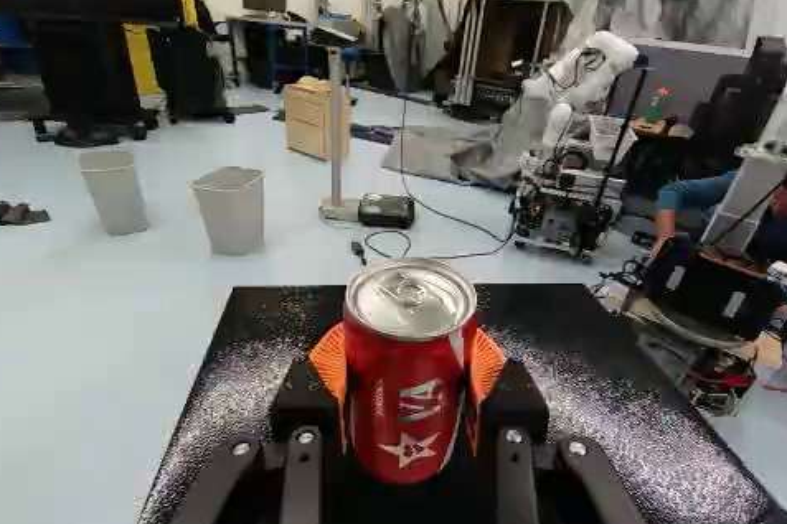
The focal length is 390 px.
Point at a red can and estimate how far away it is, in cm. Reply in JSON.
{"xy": [409, 320], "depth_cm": 18.0}
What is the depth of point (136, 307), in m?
1.632
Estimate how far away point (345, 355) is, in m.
0.178
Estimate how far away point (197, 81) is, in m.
3.964
